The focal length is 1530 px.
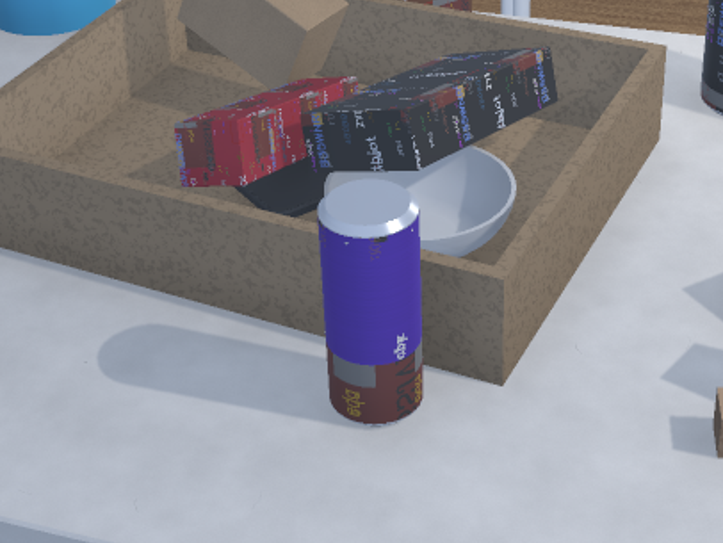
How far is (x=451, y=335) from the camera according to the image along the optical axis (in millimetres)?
873

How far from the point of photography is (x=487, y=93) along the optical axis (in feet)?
3.21

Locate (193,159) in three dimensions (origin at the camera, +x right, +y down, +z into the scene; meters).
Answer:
(-0.104, -0.069, 0.941)

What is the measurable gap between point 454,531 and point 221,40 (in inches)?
18.02

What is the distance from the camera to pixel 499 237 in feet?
3.26

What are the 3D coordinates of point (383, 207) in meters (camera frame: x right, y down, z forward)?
(0.012, -0.033, 0.789)

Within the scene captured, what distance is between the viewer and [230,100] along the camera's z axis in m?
1.16

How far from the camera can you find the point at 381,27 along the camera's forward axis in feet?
3.73

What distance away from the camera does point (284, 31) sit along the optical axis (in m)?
1.06

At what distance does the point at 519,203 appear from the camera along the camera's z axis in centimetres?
102.6

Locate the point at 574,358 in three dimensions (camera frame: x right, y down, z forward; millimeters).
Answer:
(124, 51, 895)

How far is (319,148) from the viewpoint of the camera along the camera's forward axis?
37.77 inches

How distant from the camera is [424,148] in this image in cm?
92.4
